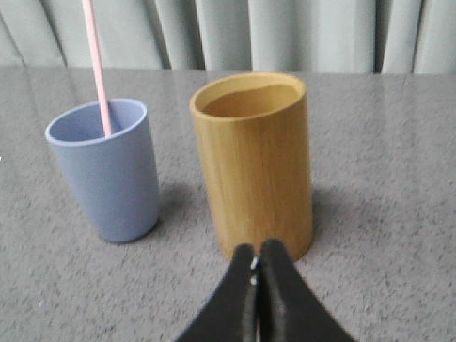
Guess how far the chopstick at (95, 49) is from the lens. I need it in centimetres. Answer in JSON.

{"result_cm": 39.9}

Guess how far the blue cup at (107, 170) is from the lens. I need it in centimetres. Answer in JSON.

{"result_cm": 35.2}

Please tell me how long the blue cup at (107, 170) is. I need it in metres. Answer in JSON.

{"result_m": 0.122}

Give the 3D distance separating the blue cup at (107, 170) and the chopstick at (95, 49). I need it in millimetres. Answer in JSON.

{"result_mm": 115}

